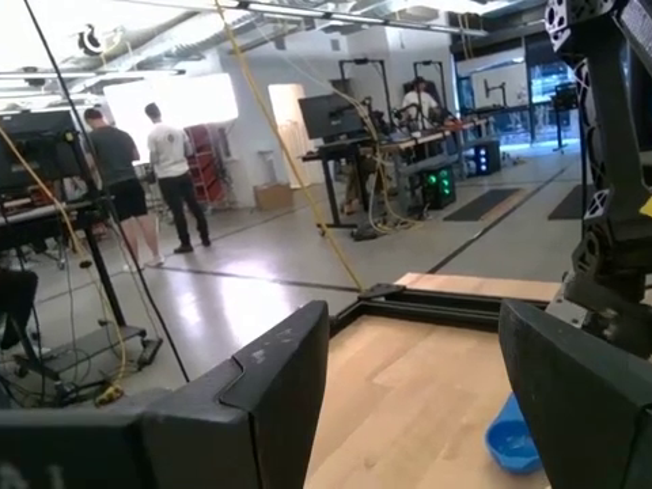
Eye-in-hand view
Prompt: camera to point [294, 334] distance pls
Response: Point [294, 334] sits about 8.6 centimeters away.

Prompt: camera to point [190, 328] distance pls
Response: Point [190, 328] sits about 321.2 centimeters away.

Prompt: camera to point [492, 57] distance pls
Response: Point [492, 57] sits about 525.3 centimeters away.

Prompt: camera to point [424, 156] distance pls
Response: Point [424, 156] sits about 528.3 centimeters away.

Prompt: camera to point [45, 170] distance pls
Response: Point [45, 170] sits about 259.1 centimeters away.

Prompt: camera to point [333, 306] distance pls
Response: Point [333, 306] sits about 307.7 centimeters away.

